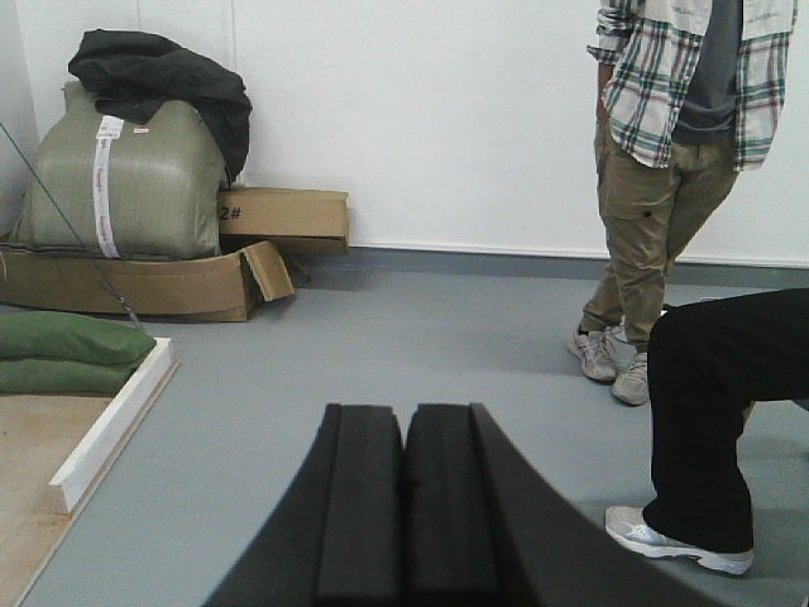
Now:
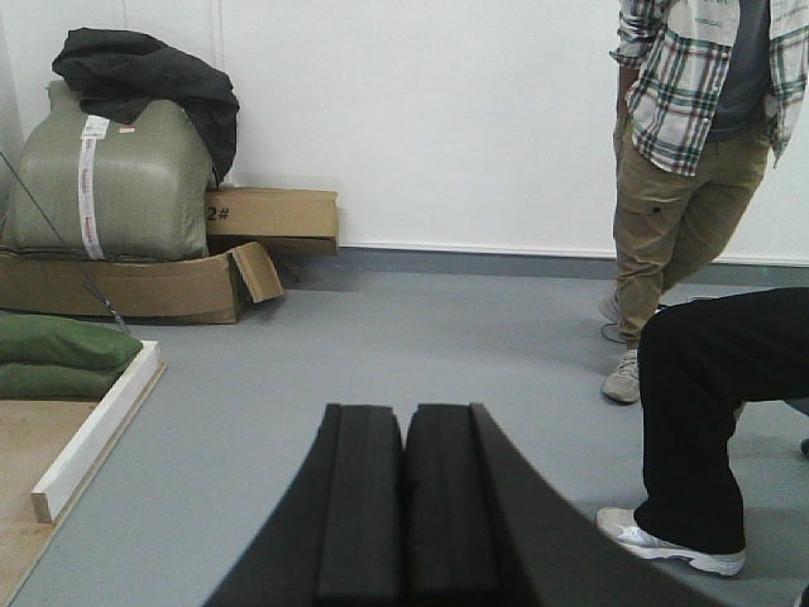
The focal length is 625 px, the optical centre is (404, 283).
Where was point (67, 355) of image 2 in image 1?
[82, 352]
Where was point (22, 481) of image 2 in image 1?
[39, 473]
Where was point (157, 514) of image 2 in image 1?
[171, 507]
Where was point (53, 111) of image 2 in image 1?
[69, 112]
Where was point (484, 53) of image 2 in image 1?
[495, 55]
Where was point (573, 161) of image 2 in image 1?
[582, 162]
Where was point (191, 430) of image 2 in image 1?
[204, 426]
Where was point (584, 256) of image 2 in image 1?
[593, 257]
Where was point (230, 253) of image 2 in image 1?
[242, 252]
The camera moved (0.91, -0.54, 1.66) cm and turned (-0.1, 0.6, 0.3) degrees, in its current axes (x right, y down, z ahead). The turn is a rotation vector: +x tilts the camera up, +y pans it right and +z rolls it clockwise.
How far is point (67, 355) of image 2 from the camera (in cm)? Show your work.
Same point in image 1: (82, 352)
Lens distortion: small
Corrected for the turn = (82, 352) rotated by (0.1, -0.6, -0.3) degrees = (74, 353)
Disparity in x = 74 - 67 = 7 px, too small to triangulate
Estimated depth: about 167.6 cm
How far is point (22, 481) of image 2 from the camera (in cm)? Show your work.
Same point in image 1: (39, 473)
Lens distortion: small
Corrected for the turn = (39, 473) rotated by (0.1, -0.6, -0.3) degrees = (31, 475)
Disparity in x = 31 - 22 = 9 px, too small to triangulate
Estimated depth: about 141.9 cm
